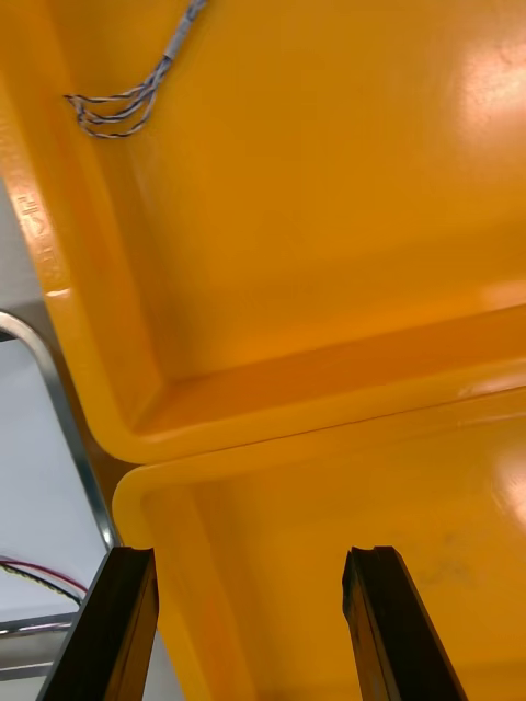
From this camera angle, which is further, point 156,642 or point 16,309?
point 156,642

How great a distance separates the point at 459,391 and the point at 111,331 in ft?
0.560

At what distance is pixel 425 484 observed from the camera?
282mm

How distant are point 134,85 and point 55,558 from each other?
0.313 meters

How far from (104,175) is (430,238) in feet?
0.607

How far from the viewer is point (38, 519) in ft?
0.991

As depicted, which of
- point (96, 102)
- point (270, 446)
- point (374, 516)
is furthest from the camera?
point (374, 516)

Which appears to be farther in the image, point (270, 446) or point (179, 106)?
point (179, 106)

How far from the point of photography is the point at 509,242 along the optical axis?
0.789 feet

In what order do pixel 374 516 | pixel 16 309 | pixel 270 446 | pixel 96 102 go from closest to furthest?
1. pixel 270 446
2. pixel 96 102
3. pixel 16 309
4. pixel 374 516

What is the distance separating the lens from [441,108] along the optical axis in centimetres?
22.5

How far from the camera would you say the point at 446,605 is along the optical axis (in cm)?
30.5

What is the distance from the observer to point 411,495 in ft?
0.933

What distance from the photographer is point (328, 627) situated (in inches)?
12.39

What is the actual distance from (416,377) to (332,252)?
8.9 cm

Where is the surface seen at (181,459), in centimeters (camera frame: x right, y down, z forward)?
(-3.5, 5.4, 21.2)

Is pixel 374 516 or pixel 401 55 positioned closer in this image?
pixel 401 55

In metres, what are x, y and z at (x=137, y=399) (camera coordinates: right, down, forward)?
(-0.062, 0.026, 0.231)

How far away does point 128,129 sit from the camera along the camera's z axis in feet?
0.766

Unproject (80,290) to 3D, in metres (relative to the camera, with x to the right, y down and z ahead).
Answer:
(-0.079, -0.027, 0.197)

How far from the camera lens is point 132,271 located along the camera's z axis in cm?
25.5

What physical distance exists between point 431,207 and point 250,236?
101 mm

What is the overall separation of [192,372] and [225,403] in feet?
0.173
